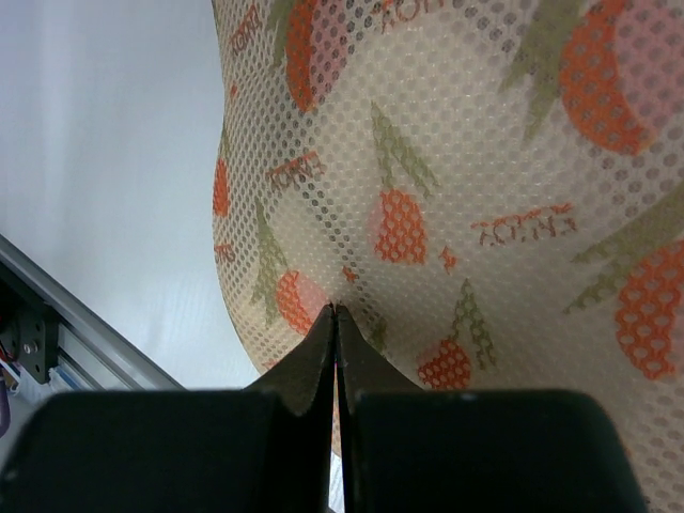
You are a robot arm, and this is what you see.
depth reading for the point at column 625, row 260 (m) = 0.09
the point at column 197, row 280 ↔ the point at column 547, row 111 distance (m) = 0.19
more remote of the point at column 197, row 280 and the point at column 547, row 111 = point at column 197, row 280
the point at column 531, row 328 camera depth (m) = 0.10
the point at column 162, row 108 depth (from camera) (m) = 0.22
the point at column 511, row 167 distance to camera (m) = 0.09
